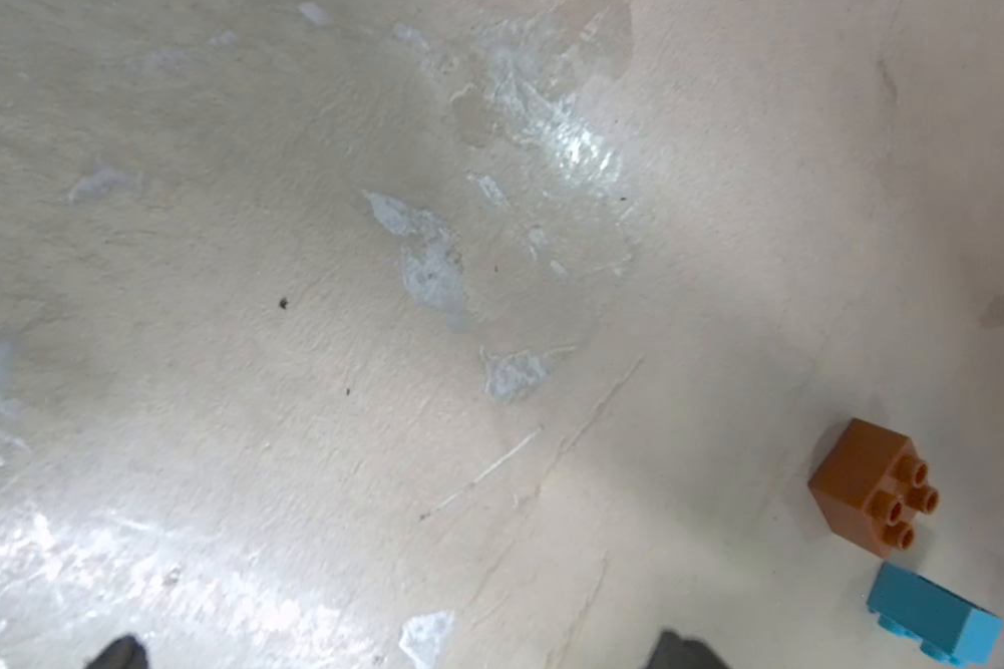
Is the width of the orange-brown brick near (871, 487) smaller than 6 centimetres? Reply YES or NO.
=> YES
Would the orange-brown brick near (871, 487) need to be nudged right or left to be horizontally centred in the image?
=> Left
